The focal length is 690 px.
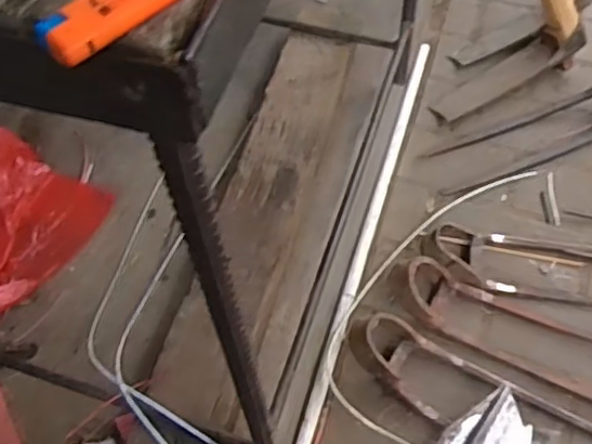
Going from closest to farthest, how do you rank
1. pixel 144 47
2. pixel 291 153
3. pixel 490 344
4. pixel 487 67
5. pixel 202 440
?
1. pixel 144 47
2. pixel 202 440
3. pixel 291 153
4. pixel 490 344
5. pixel 487 67

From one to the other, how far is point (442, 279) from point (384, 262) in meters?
0.096

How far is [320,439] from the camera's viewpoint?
0.975m

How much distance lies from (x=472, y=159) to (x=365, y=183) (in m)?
0.214

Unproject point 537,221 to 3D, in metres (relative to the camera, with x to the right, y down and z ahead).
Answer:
(0.398, -0.001, 1.161)

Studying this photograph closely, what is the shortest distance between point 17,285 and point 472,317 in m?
0.659

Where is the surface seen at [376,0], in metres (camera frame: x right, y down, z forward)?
(0.135, -0.374, 1.170)

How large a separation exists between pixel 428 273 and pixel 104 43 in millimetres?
881

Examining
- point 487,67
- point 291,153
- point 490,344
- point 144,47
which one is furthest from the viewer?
point 487,67

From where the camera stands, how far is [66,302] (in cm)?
89.4

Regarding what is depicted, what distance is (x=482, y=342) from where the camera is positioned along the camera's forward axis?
1.048 m

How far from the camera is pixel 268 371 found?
840mm

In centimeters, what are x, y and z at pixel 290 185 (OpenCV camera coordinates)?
(-0.7, -4.7, 89.3)

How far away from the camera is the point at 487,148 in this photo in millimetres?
1268

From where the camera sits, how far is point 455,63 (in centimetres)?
136.2

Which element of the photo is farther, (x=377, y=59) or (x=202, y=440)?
(x=377, y=59)

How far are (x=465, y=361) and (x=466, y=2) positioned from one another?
32.16 inches

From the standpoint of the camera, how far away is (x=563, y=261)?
1.126 metres

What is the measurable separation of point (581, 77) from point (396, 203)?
475 mm

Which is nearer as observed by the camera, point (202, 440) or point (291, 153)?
point (202, 440)

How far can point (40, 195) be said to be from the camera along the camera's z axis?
975mm

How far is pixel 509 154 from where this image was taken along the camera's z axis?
4.114 feet

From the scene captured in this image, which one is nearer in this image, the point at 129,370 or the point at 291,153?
the point at 129,370
